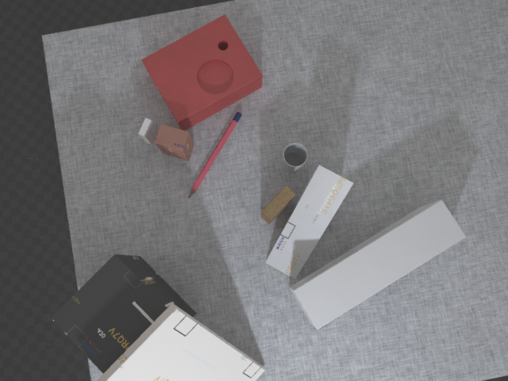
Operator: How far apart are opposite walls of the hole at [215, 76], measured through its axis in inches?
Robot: 1.9
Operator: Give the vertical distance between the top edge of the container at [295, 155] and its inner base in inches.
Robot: 1.9
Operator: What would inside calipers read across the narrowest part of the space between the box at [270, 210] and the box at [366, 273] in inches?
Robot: 3.4
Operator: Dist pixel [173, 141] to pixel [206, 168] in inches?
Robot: 2.9
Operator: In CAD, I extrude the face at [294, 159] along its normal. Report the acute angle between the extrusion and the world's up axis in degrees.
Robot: 1
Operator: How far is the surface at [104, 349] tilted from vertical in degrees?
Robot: 90
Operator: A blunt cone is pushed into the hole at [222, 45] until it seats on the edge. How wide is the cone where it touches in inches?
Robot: 0.6
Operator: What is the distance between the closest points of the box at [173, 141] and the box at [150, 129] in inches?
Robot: 0.7
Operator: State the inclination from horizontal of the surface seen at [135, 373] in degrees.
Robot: 49
